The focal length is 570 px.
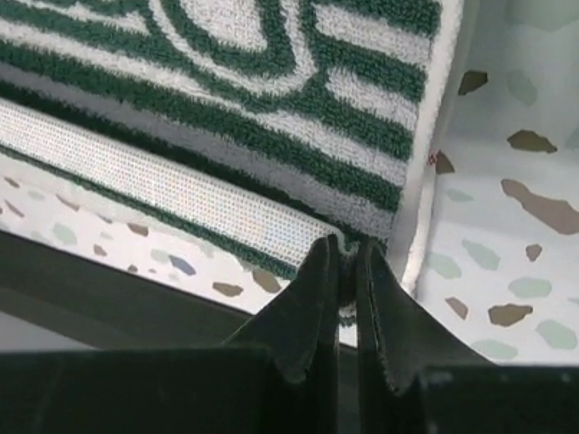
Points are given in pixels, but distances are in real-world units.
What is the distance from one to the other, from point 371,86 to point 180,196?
0.064 m

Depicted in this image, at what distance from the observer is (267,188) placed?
0.185 metres

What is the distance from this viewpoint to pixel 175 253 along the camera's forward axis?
29.0 centimetres

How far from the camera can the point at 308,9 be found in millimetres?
139

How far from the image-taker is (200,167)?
0.641 feet

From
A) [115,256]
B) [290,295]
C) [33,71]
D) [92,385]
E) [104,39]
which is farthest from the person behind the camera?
[115,256]

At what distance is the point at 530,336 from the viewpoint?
21.6 centimetres

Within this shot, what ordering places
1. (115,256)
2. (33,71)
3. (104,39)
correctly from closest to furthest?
(104,39), (33,71), (115,256)

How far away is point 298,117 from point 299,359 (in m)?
0.099

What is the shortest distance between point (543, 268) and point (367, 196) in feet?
0.234

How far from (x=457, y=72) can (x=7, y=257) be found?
12.93 inches

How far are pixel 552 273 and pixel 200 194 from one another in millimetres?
120

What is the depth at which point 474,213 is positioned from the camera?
0.182 m

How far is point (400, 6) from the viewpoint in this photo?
126mm

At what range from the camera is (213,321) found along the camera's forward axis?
0.321 metres

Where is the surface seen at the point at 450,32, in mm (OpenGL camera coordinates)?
(37, 42, -124)

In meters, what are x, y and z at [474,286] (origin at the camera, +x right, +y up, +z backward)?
(0.070, -0.026, -0.209)

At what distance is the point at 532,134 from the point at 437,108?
3.3 cm

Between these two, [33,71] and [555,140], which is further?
[33,71]

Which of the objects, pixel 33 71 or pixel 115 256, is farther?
pixel 115 256

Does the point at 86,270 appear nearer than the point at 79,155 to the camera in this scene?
No

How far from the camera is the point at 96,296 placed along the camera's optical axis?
36.4cm

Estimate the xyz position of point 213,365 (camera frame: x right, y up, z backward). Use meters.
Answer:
(-0.004, -0.009, -0.035)
